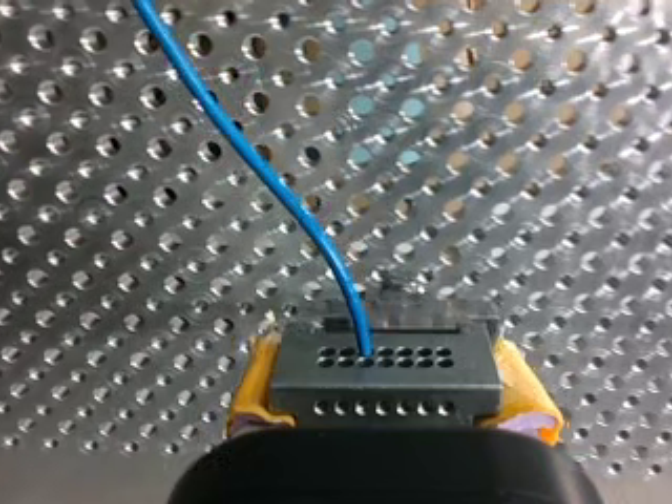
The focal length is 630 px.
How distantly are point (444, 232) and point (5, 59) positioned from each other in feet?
0.604

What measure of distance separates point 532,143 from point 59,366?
0.236 metres

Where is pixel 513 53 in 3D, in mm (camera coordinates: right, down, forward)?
(67, -74, 236)

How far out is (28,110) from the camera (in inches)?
10.27

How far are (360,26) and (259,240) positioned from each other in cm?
9.7

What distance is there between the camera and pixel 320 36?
0.789 feet

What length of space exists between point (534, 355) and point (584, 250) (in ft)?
0.179

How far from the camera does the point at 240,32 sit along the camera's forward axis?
0.795 feet

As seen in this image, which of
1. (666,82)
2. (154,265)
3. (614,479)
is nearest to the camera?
(666,82)

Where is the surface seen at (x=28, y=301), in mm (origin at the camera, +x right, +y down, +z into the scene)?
(-138, 22, 294)

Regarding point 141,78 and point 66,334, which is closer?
point 141,78

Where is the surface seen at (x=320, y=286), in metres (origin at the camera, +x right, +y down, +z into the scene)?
(-0.007, 0.015, 0.280)

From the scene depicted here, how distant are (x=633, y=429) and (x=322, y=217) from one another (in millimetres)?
181

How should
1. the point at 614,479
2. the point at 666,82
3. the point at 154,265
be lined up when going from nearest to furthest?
1. the point at 666,82
2. the point at 154,265
3. the point at 614,479

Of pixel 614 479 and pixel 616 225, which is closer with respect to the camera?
pixel 616 225

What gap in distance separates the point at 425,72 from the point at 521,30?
0.038 meters

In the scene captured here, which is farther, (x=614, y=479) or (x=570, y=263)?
(x=614, y=479)

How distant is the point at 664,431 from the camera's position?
298mm

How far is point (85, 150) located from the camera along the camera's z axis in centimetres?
26.5

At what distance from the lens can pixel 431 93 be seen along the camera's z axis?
245 millimetres

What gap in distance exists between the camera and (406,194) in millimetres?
261

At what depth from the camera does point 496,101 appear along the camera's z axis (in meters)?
0.244

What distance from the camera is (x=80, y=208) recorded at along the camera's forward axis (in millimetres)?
275
